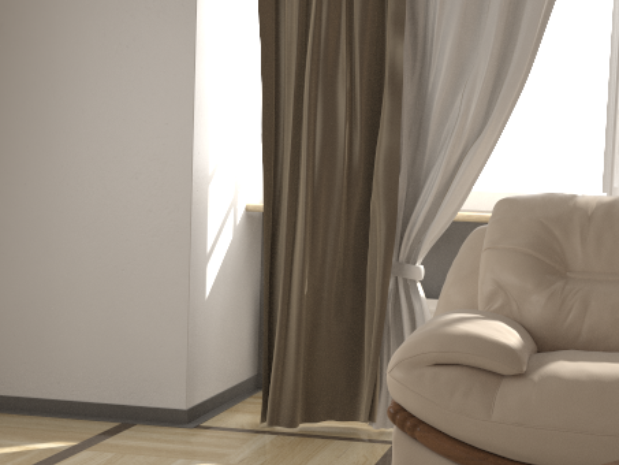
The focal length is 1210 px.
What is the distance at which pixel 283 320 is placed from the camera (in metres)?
4.38

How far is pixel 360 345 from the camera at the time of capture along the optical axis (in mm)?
4461

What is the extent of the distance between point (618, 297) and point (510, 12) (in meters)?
1.34

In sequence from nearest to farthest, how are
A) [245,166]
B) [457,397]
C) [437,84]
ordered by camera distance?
1. [457,397]
2. [437,84]
3. [245,166]

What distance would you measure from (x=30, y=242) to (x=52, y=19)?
2.66 feet

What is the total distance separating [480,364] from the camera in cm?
295

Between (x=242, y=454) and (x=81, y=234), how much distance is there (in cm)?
107

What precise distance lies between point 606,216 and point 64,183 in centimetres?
201

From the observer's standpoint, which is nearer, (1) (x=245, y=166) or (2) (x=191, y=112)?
(2) (x=191, y=112)

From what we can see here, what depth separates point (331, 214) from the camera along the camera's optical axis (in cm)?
437

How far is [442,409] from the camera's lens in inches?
116

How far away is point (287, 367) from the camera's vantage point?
4.39m

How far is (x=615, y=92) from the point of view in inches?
170

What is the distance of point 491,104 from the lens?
171 inches

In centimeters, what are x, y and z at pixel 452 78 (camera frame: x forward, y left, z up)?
(432, -51, 54)

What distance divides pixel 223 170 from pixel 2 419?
1.24 meters

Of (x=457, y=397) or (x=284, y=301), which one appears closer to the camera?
(x=457, y=397)

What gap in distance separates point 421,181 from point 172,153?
90 cm

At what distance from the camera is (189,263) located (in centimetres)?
438

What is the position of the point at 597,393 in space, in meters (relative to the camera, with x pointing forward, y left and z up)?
(2.87, -0.70, -0.39)

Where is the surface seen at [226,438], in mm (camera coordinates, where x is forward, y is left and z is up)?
(4215, 290, -717)

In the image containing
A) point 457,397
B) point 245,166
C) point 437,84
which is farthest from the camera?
point 245,166

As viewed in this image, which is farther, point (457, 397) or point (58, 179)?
point (58, 179)
